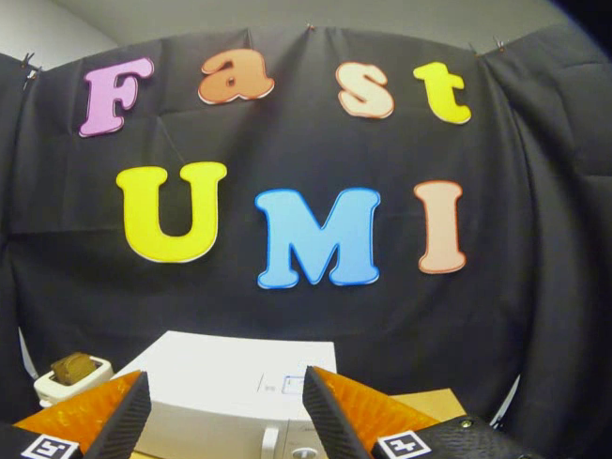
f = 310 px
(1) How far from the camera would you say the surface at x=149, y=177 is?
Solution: 76 cm.
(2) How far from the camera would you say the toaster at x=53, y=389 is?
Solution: 37 cm.
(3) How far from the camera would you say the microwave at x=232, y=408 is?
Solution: 37 cm.
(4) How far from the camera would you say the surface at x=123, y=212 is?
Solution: 74 cm.
